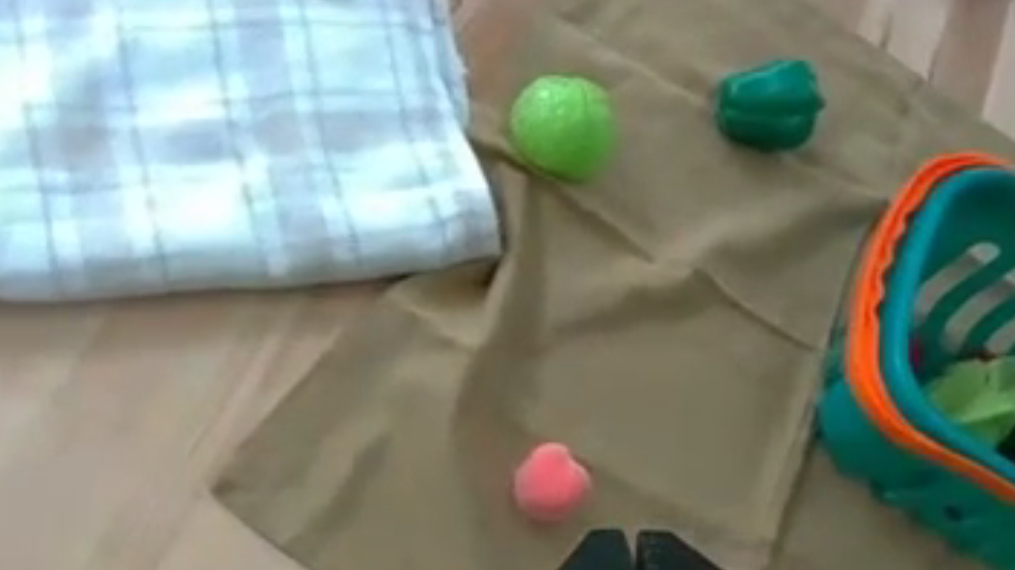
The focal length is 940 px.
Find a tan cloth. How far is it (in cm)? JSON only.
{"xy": [628, 348], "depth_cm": 45.6}
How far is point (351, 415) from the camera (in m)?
0.399
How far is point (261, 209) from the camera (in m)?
0.392
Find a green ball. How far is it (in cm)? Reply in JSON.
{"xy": [565, 131], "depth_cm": 44.2}
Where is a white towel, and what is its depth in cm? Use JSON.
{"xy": [140, 120], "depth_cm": 39.0}
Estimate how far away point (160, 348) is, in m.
0.382
